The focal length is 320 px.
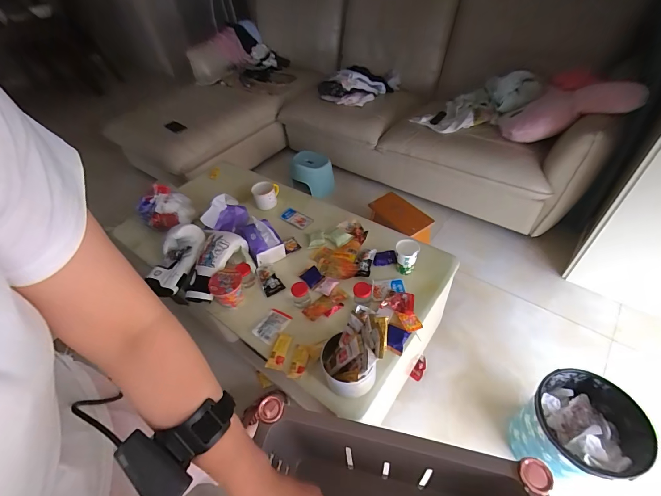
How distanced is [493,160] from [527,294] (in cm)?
59.1

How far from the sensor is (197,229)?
41.75 inches

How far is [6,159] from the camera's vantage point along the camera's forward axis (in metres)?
0.177

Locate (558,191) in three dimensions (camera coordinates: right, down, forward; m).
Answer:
(0.910, -0.223, 1.271)

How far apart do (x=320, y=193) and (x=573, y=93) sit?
131.2 cm

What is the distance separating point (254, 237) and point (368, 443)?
808 millimetres

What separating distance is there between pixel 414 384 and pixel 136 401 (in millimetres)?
1073

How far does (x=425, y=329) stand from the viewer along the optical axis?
113.7 cm

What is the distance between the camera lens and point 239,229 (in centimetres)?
110.2

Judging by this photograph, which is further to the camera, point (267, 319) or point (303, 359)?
point (267, 319)

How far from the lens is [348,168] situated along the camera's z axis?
2.056 metres

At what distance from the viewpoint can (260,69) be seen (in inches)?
99.89

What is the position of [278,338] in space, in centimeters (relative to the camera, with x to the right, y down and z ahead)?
(-14.2, 24.6, 86.9)

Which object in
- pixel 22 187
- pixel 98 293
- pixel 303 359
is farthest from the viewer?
pixel 303 359

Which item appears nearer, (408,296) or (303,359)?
(303,359)

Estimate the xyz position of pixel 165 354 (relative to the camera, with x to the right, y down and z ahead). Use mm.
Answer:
(-158, 102, 306)

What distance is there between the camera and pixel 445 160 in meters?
1.429

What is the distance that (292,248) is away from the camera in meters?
1.101

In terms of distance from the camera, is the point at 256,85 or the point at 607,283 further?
the point at 256,85

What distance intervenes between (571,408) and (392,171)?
1.300 metres

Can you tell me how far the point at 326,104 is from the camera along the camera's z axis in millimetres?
1982

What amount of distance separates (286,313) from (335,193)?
1326 millimetres

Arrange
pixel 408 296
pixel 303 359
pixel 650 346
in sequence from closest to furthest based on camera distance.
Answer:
1. pixel 303 359
2. pixel 408 296
3. pixel 650 346
